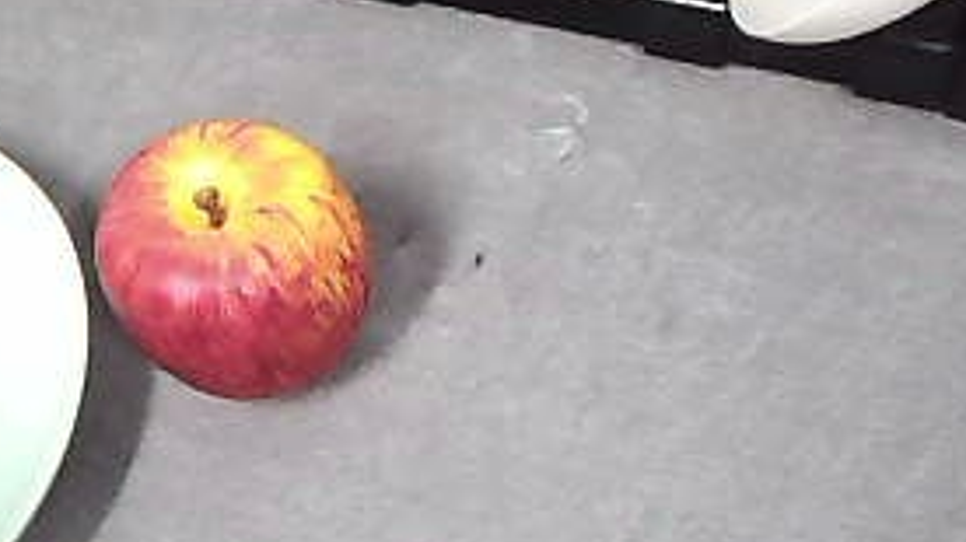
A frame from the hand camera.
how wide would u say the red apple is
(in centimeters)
Roughly 7.1 centimeters
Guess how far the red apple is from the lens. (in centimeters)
Roughly 40.1 centimeters
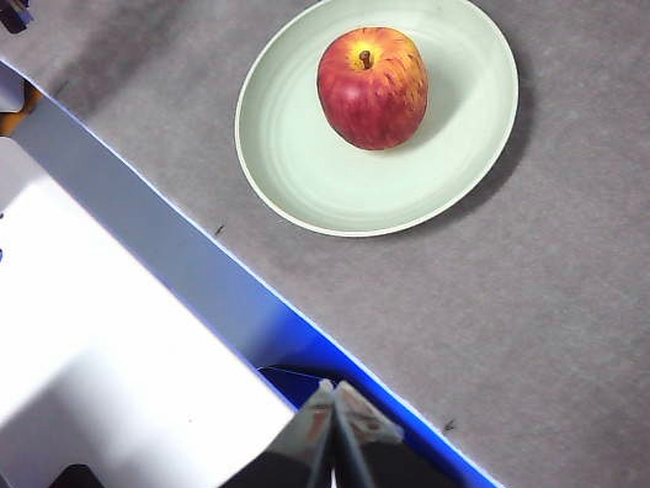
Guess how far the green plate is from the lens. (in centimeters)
Roughly 40.3 centimeters
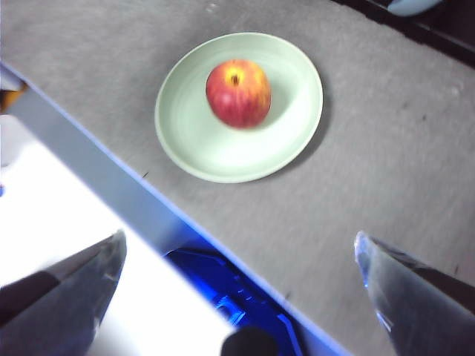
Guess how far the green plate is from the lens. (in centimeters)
Roughly 40.1 centimeters
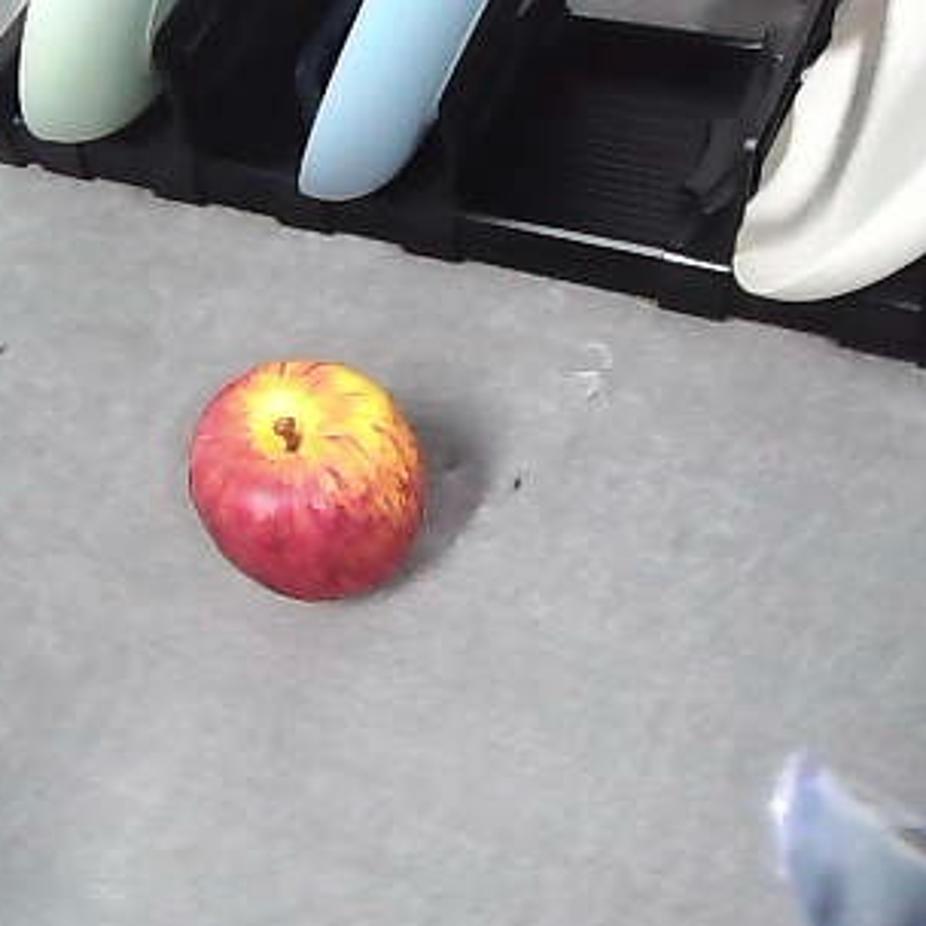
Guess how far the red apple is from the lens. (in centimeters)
Roughly 40.6 centimeters
